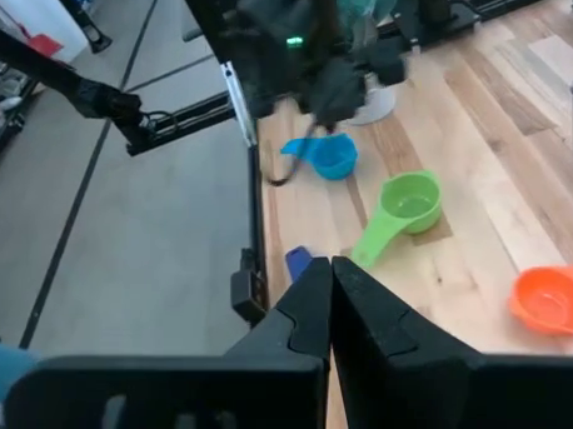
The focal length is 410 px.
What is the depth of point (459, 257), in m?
0.448
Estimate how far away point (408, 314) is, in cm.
7.2
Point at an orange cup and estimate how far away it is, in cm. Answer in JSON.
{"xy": [563, 295], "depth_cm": 37.2}
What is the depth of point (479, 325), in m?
0.394
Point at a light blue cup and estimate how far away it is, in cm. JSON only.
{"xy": [332, 154], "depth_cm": 61.1}
